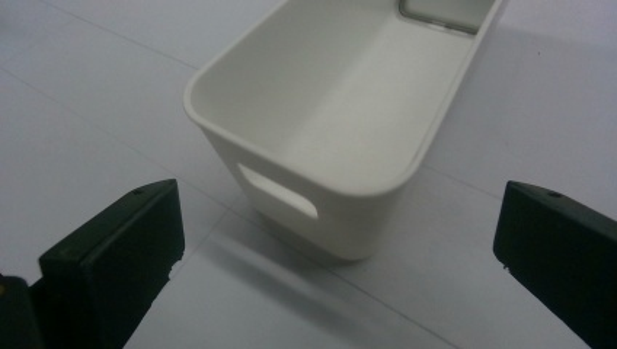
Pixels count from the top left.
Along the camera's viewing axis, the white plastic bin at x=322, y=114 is 23.8 cm out.
